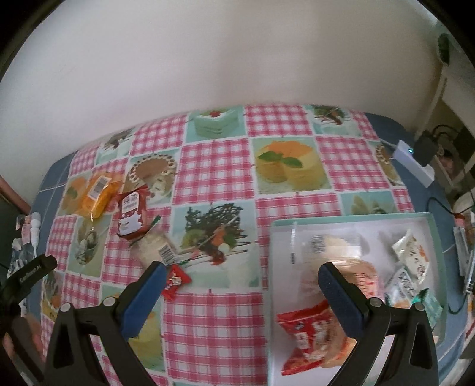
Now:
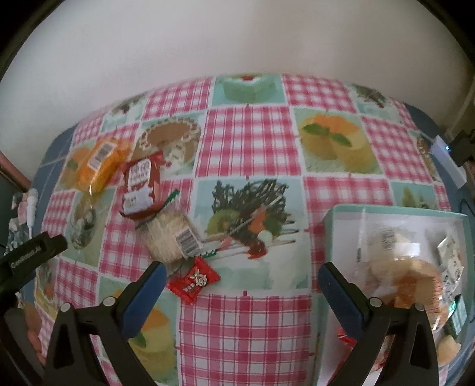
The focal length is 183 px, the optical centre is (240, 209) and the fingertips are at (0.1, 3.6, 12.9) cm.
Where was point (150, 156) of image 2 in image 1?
[138, 188]
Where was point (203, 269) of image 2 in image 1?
[178, 273]
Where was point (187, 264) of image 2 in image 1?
[167, 269]
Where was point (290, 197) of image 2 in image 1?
[244, 216]
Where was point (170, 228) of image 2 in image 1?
[154, 244]
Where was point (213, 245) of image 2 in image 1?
[186, 256]
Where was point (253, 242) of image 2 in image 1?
[215, 252]
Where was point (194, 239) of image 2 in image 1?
[171, 251]
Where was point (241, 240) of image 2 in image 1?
[206, 252]
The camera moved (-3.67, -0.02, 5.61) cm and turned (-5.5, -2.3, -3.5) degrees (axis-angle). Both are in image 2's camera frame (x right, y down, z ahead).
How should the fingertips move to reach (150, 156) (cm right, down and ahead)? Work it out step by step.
In image 1: (138, 188)
Lens distortion: too large to triangulate
Depth by eye ~ 19.7 cm
Right of the camera ~ -11.0 cm
Down from the camera ~ -6.5 cm
From the fingertips = (right, down, depth) - fingertips = (-11.0, -6.5, 19.7) - (0.1, 3.6, 12.9) = (-11.1, -10.1, 6.8) cm
Is that point where the fingertips would close? no
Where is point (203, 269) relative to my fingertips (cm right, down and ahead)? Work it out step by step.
In image 1: (178, 273)
Lens distortion: too large to triangulate
Depth by eye ~ 15.0 cm
Right of the camera ~ -3.2 cm
Down from the camera ~ 5.2 cm
From the fingertips = (right, down, depth) - fingertips = (-3.2, 5.2, 15.0) - (0.1, 3.6, 12.9) = (-3.3, 1.6, 2.1) cm
Is that point where the fingertips would close? no
